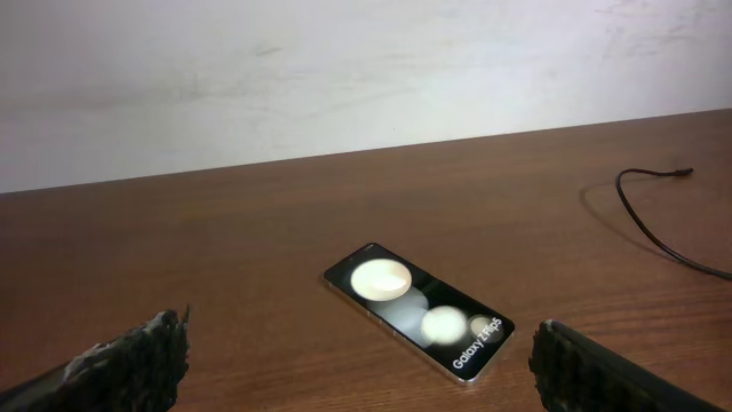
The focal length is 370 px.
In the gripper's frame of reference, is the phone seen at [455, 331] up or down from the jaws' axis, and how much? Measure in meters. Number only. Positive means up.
-0.146
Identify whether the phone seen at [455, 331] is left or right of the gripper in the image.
right
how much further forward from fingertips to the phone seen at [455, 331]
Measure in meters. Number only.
0.150
